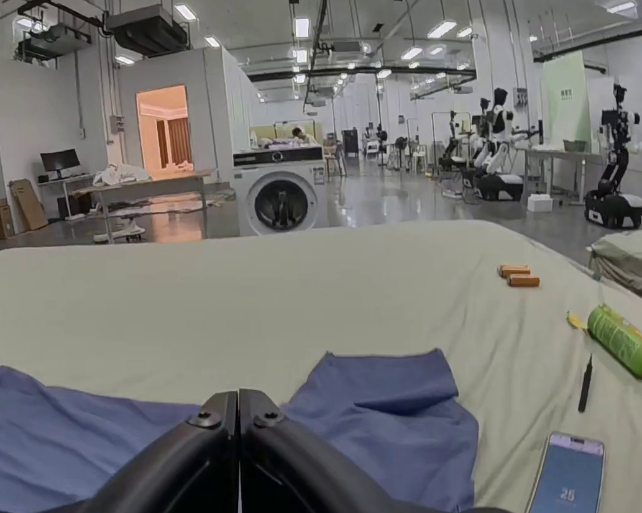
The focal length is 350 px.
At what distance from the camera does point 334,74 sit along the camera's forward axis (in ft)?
25.448

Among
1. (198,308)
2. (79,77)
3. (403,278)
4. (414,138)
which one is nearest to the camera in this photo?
(198,308)

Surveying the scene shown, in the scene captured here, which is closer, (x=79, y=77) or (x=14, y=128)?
(x=14, y=128)

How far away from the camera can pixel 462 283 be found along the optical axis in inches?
28.33

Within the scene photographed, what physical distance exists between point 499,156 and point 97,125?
23.187 feet

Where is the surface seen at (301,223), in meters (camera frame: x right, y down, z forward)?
(-0.131, -0.222, 2.366)

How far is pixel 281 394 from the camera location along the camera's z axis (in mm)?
420

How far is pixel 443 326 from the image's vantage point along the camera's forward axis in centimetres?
56.2

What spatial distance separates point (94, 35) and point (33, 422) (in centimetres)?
772.6

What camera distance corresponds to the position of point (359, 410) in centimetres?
37.1

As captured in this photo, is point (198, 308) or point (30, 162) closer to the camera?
point (198, 308)

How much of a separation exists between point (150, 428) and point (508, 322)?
0.559m

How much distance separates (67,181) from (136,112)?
2261 millimetres

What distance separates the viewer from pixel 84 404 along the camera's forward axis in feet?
1.179

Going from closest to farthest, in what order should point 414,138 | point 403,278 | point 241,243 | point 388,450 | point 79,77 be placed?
point 388,450
point 403,278
point 241,243
point 79,77
point 414,138

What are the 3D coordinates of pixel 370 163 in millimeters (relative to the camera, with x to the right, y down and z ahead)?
(1204, -2175, 8175)

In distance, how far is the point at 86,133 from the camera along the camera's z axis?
564.5cm

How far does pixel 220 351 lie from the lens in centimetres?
51.2

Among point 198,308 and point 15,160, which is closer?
point 198,308

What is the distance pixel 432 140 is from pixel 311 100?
9.965 feet

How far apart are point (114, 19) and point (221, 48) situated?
2.301 m

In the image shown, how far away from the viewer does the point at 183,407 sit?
0.382 meters

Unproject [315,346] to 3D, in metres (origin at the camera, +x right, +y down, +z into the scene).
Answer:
(-0.006, 0.135, 0.527)
